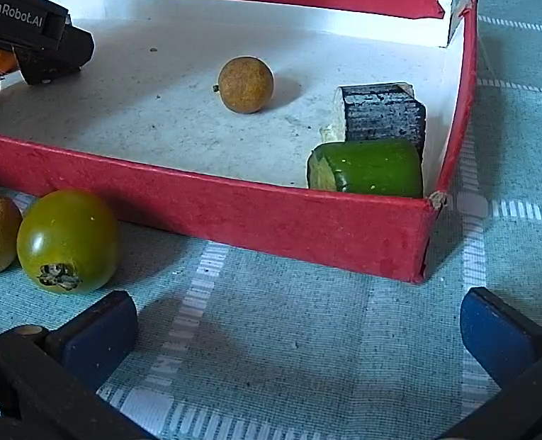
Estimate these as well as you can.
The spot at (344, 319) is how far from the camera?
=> Roughly 159 mm.
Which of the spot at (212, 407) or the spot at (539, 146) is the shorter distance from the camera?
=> The spot at (212, 407), it seems.
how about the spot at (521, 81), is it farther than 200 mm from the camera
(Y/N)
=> Y
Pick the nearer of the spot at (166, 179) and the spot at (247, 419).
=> Going with the spot at (247, 419).
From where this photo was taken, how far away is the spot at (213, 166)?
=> 217 mm.
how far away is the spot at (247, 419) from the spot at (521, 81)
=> I get 235 mm.
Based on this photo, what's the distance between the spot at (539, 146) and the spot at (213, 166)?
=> Best guess: 148 mm.
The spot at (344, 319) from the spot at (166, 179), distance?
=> Approximately 70 mm.
